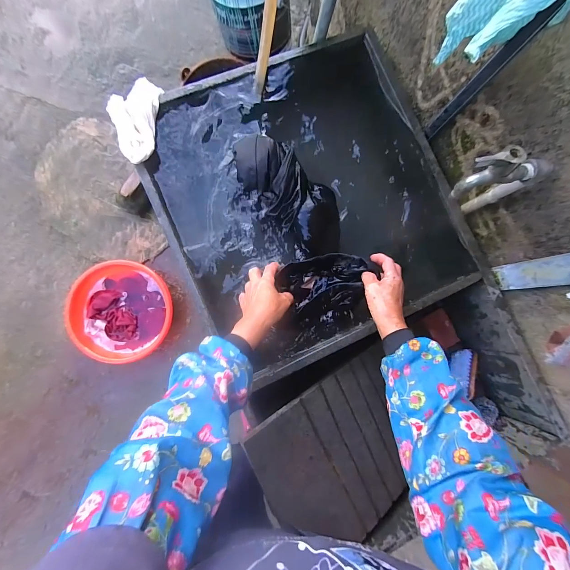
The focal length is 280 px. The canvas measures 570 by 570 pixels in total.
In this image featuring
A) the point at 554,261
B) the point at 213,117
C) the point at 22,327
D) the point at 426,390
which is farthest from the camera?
the point at 22,327

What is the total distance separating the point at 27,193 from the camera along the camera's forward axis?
1100 mm

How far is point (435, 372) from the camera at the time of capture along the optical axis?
0.366 metres

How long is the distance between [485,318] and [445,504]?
0.426 m

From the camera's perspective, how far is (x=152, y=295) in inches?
42.73

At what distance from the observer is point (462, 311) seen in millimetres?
650

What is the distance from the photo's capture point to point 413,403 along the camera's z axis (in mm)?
358

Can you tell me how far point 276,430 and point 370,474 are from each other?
21.4 centimetres

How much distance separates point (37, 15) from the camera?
109.1 centimetres

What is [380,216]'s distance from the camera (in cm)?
57.0

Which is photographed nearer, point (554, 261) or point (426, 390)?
point (426, 390)

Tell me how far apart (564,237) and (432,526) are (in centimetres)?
44.5

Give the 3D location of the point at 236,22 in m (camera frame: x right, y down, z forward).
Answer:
(-0.155, -0.846, 0.917)

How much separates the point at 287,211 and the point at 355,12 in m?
0.499

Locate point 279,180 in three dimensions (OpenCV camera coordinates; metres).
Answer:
(-0.010, -0.188, 0.510)

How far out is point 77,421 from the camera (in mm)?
1074

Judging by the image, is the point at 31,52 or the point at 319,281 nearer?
the point at 319,281

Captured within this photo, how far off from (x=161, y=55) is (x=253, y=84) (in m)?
0.912

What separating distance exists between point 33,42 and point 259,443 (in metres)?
1.630

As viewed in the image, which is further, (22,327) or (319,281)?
(22,327)

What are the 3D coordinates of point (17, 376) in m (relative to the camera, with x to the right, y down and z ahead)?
(-1.040, 0.356, 1.093)

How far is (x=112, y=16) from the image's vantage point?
44.10 inches

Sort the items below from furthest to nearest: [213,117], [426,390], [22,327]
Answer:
1. [22,327]
2. [213,117]
3. [426,390]
